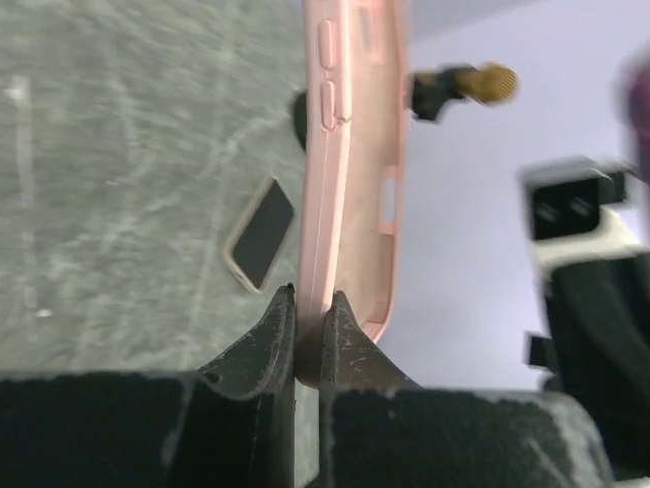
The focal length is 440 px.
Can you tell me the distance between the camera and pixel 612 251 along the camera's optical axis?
227mm

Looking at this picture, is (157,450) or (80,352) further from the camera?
(80,352)

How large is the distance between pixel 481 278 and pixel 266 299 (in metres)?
0.415

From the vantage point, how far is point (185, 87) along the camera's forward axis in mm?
473

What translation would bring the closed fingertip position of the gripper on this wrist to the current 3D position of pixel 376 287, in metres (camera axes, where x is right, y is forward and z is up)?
(0.024, 0.033, 0.000)

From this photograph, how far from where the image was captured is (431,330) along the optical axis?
809 mm

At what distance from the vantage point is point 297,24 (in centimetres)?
70.6

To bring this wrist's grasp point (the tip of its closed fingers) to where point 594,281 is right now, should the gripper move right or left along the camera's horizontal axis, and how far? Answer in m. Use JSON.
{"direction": "right", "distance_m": 0.137}

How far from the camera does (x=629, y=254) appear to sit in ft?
0.711

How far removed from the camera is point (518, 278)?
0.740 m

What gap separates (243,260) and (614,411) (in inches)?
15.22

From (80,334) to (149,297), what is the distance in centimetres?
7.1

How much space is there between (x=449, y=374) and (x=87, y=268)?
64.3cm

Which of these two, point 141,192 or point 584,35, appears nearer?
point 141,192

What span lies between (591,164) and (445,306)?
1.922ft

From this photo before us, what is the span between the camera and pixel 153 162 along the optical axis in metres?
0.424

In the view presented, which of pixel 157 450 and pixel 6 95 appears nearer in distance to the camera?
pixel 157 450

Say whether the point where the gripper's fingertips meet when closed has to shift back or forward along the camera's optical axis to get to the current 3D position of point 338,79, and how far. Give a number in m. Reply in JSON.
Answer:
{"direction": "back", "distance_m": 0.044}

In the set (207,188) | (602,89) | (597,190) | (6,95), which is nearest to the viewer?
(597,190)

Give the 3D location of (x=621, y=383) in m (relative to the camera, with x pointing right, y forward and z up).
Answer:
(0.133, 0.191, -0.063)

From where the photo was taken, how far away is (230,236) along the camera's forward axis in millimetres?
498

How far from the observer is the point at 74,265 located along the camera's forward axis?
0.344 meters

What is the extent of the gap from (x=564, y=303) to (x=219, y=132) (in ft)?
1.357

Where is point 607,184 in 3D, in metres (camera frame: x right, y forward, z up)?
(0.155, 0.234, 0.032)

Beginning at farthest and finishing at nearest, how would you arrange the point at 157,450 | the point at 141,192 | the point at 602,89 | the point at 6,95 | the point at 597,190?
the point at 602,89 → the point at 141,192 → the point at 6,95 → the point at 597,190 → the point at 157,450

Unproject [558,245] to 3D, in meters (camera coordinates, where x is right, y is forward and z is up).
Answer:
(0.134, 0.247, -0.001)

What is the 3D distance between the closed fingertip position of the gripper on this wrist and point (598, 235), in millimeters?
186
